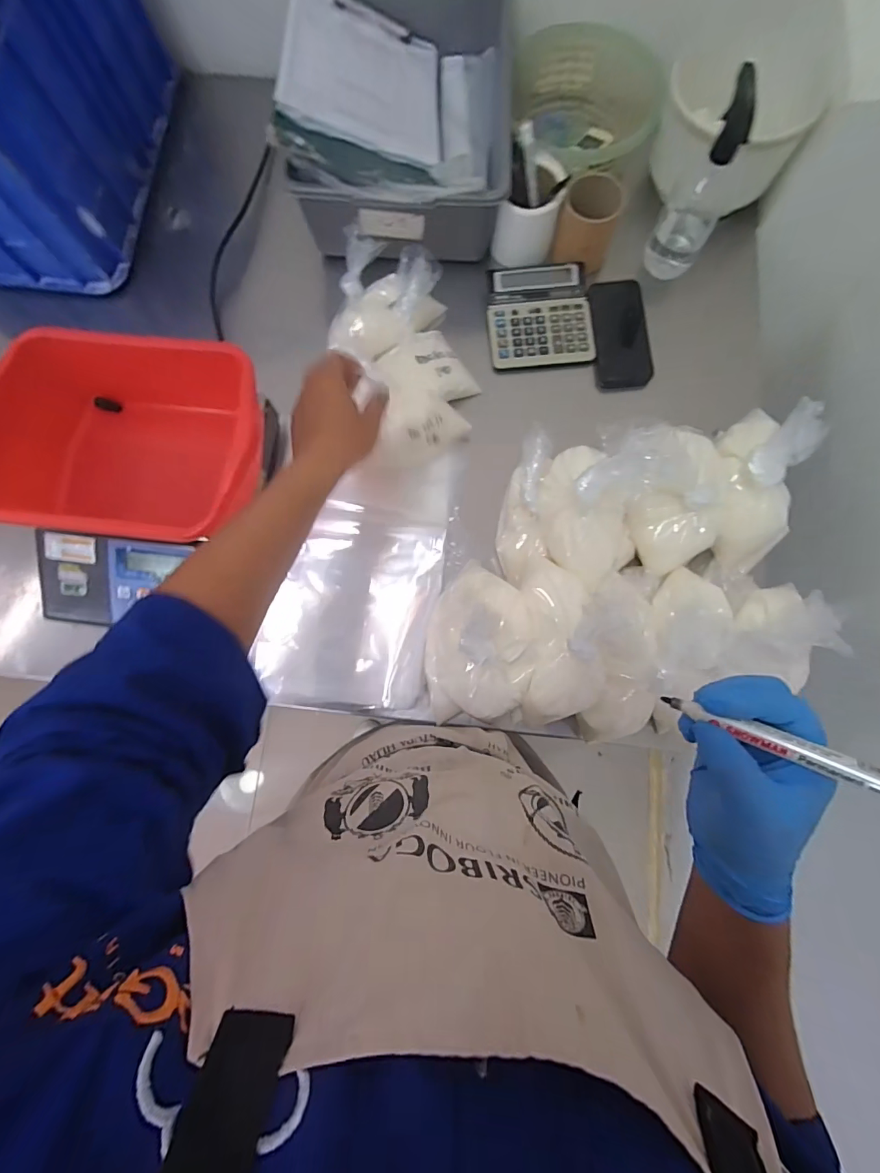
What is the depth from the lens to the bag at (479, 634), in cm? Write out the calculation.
Opposite edges: (479, 566), (479, 721)
Actual span across the view ~ 17.8 cm
Span in pixels = 721 - 566 = 155 px
Focal length ~ 440 px
Depth = focal length * actual span / span in pixels = 440 * 17.8 / 155 = 50.5 cm
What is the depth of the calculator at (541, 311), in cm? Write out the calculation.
Opposite edges: (486, 317), (591, 317)
Actual span across the view ~ 15.7 cm
Span in pixels = 591 - 486 = 105 px
Depth = focal length * actual span / span in pixels = 440 * 15.7 / 105 = 65.8 cm
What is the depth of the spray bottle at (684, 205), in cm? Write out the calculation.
Opposite edges: (756, 71), (646, 272)
Actual span across the view ~ 30.6 cm
Span in pixels = sqrt((756 - 646)**2 + (272 - 71)**2) = 229 px
Depth = focal length * actual span / span in pixels = 440 * 30.6 / 229 = 58.8 cm
